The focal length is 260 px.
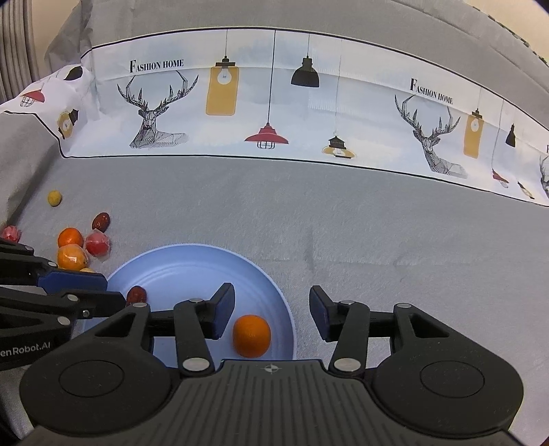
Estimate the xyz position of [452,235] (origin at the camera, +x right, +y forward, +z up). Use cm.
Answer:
(28.4, 33.6, -0.8)

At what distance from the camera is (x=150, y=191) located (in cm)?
35.5

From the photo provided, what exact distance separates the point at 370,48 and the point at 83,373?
0.611m

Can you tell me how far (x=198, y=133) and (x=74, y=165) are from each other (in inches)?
10.68

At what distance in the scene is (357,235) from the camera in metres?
0.323

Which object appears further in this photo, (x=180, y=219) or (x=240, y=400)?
(x=180, y=219)

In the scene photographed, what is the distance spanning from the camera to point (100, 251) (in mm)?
264

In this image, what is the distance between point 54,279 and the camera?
12.9 centimetres

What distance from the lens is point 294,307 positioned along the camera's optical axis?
0.823 feet

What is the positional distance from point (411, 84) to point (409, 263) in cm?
41.8

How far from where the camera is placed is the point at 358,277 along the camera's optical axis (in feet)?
0.915

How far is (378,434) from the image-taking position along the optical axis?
34 mm

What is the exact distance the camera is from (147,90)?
46.0cm

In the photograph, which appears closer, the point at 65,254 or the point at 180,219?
the point at 65,254

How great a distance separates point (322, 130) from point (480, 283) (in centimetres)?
40.4

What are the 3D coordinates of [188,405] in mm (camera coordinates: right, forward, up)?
(-18, 42, -37)

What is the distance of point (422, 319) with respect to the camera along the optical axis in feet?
0.252

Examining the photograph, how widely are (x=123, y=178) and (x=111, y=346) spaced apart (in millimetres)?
397

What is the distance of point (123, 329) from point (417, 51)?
656 millimetres

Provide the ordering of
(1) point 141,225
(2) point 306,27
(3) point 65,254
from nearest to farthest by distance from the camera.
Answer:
(3) point 65,254, (1) point 141,225, (2) point 306,27

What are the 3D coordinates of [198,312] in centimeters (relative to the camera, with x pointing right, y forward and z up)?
(-3.0, 9.6, -3.3)

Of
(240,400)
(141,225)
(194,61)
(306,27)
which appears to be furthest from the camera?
(194,61)

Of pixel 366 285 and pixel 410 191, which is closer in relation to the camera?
pixel 366 285
